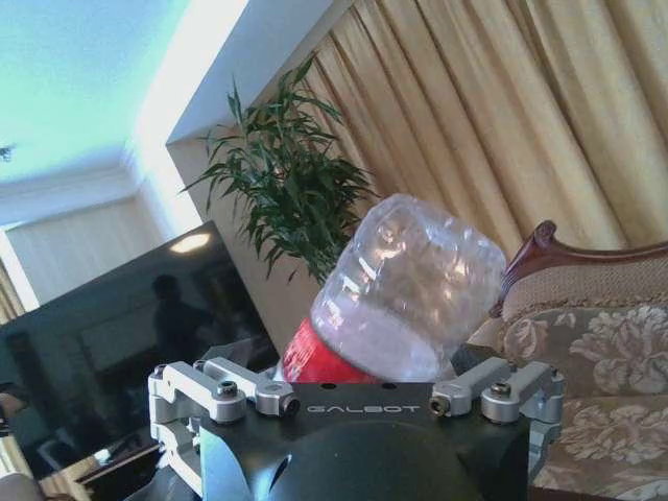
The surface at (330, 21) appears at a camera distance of 2.31 metres.
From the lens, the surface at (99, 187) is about 3.11 metres away.
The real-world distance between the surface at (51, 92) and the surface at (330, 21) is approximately 1.52 metres.
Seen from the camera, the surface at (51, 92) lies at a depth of 2.03 metres.
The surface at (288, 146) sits 2.08 metres from the camera.
